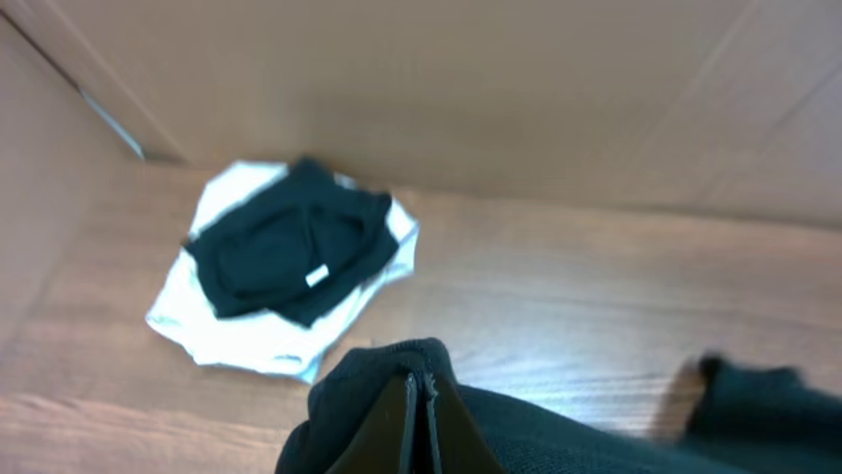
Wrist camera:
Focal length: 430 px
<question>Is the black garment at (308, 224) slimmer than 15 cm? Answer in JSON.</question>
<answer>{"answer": false}</answer>
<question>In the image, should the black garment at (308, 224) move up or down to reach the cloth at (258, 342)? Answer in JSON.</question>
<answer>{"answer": "down"}</answer>
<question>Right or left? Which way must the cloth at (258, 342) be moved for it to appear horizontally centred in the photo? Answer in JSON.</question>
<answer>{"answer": "right"}</answer>
